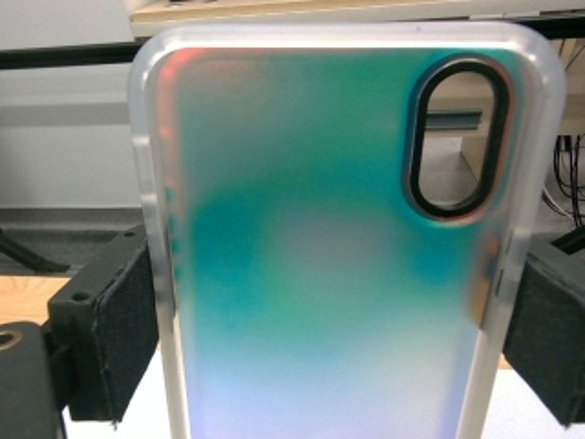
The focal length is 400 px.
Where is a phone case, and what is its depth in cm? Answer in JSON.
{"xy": [335, 284], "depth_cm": 8.4}
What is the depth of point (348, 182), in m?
0.075
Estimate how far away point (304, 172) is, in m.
0.075
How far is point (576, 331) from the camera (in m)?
0.067
